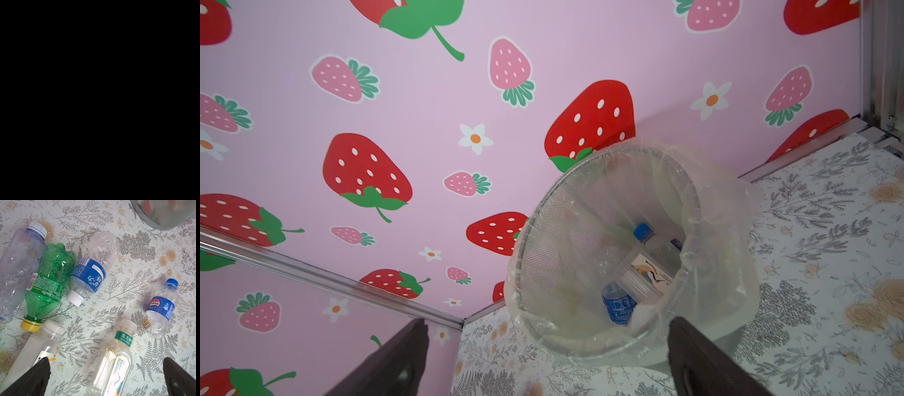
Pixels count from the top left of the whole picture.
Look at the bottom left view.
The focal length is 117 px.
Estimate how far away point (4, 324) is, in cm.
23.0
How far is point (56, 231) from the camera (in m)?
0.28
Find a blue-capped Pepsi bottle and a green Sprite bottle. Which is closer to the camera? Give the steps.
Blue-capped Pepsi bottle: pixel (160, 308), depth: about 27.9 cm
Green Sprite bottle: pixel (48, 281), depth: about 20.4 cm
Compare the depths: 20.4 < 27.9
Answer: green Sprite bottle
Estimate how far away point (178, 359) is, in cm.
34.5
